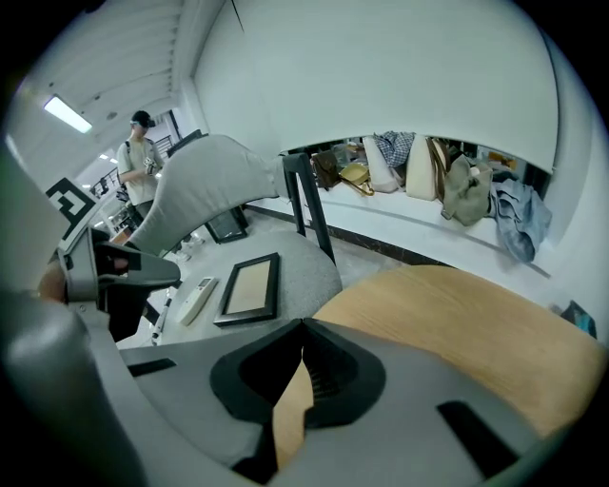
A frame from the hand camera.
depth to point x=267, y=320 (cm) = 20
depth to point x=225, y=312 (cm) = 23
depth to point x=322, y=291 (cm) = 23
depth to point x=283, y=224 (cm) = 142
depth to point x=280, y=248 (cm) = 35
